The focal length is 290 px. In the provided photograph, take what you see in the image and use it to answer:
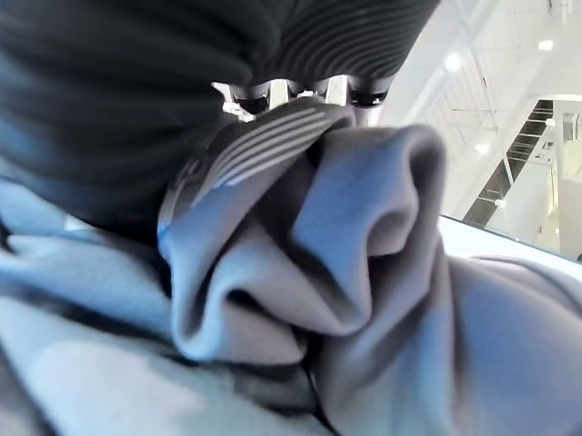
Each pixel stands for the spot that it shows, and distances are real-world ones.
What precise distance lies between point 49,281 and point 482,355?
4.04 inches

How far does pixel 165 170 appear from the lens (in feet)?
0.221

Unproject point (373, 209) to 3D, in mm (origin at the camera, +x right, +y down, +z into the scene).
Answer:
(21, -5, 62)

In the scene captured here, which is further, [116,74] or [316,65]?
[316,65]

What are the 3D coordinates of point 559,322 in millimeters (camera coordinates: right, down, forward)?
(66, 21, 66)

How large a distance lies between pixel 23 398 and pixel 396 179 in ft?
0.302

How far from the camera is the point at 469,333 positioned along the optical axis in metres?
0.069

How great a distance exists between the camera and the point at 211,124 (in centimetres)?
6.7

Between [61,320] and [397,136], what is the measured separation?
0.087 m

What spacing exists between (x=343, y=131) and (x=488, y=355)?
0.063m

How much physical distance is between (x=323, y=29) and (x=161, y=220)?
2.32 inches

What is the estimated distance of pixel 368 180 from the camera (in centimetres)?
6.3

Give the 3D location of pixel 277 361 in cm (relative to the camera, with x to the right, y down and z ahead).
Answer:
(0.0, 3.0, 6.6)

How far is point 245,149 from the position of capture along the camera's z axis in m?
0.068

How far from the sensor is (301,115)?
0.071m

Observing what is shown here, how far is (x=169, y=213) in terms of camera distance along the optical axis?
2.61 inches

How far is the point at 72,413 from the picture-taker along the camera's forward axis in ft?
0.192

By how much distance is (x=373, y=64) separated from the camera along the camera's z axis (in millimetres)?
82

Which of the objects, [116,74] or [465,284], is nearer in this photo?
[116,74]
